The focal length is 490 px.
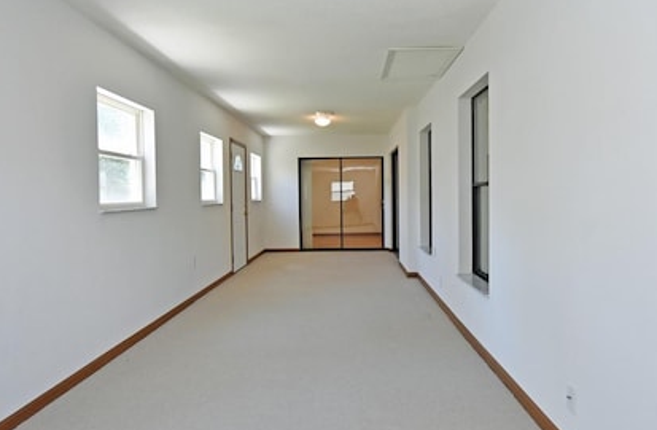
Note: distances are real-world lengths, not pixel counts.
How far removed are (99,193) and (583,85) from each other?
3139 millimetres

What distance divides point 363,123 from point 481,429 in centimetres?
657

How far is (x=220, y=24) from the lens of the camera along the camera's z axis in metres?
3.44

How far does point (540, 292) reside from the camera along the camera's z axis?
2.45m

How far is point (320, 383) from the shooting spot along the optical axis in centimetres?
309

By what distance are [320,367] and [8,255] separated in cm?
198

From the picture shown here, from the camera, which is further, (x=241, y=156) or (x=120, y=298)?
(x=241, y=156)

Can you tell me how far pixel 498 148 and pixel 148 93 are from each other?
3.04 metres

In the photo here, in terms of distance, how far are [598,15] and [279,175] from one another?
847 cm

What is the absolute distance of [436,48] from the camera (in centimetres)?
399

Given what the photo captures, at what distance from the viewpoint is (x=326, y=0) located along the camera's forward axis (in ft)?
9.87

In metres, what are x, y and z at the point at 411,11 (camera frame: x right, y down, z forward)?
(0.55, -1.35, 3.20)

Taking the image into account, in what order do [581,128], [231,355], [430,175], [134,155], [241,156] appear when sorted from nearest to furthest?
[581,128]
[231,355]
[134,155]
[430,175]
[241,156]

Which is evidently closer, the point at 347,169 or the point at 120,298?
the point at 120,298

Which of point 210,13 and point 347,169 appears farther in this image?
point 347,169

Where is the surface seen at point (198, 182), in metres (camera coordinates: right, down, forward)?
(-1.52, -0.38, 5.76)

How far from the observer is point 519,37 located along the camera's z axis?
2.70m

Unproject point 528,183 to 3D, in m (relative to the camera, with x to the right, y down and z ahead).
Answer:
(1.10, -0.17, 2.60)

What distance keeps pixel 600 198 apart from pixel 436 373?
5.91 feet

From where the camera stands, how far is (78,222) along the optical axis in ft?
10.7

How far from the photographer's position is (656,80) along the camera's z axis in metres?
1.47

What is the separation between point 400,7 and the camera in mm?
3116

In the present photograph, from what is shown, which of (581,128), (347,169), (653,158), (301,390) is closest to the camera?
(653,158)
